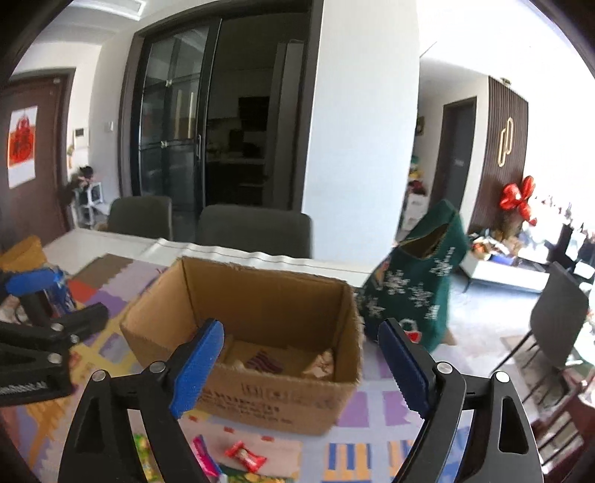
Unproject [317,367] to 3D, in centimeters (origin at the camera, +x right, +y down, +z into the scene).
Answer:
(2.1, 13.8, 26.1)

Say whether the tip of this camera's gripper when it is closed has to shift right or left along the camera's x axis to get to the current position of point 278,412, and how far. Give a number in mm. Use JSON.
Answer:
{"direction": "left", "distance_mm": 23}

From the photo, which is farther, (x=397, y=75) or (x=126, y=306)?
(x=397, y=75)

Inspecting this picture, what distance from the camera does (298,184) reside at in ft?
4.237

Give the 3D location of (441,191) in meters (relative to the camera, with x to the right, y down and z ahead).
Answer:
(2.108, -0.968, 2.883)

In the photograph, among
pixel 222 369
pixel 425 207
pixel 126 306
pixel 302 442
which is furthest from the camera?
pixel 425 207

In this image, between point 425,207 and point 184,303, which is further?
point 425,207

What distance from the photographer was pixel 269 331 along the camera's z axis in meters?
0.329

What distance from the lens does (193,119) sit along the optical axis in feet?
4.167

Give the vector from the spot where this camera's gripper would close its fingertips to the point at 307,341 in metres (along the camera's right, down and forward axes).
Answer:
(0.009, 0.094, 0.202)

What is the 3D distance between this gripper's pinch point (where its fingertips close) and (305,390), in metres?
0.072

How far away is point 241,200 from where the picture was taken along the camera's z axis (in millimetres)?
3385

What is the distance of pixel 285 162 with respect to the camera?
142.2cm

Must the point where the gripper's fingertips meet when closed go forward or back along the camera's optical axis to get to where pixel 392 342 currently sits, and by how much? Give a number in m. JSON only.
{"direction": "back", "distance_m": 0.037}

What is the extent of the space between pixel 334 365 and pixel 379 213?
1205 millimetres

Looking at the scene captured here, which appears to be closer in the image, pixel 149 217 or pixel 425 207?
pixel 149 217

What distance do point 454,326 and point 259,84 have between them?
3.521 meters

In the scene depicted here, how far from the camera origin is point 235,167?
317.9 centimetres

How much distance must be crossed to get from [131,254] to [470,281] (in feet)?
8.329

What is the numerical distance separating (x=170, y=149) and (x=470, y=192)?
2.864 meters

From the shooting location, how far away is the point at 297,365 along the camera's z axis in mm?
317

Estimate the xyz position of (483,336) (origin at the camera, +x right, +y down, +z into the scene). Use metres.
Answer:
(1.461, 0.643, 1.310)

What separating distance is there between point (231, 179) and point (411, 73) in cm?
291.8

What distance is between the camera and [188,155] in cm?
139.2

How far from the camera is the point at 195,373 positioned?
2.94 inches

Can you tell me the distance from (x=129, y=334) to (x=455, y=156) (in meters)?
3.527

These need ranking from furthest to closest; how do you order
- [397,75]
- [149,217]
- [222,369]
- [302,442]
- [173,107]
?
[173,107] > [397,75] > [149,217] > [302,442] > [222,369]
